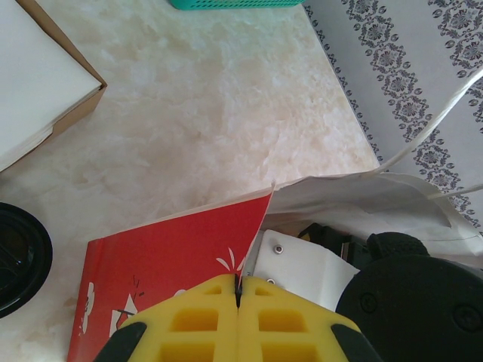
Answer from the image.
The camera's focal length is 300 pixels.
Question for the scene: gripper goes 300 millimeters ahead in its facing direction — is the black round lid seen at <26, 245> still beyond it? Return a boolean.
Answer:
false
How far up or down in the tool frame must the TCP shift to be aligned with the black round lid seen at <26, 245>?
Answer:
8.1 centimeters down
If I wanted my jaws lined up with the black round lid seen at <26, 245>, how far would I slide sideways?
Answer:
17.6 centimeters left
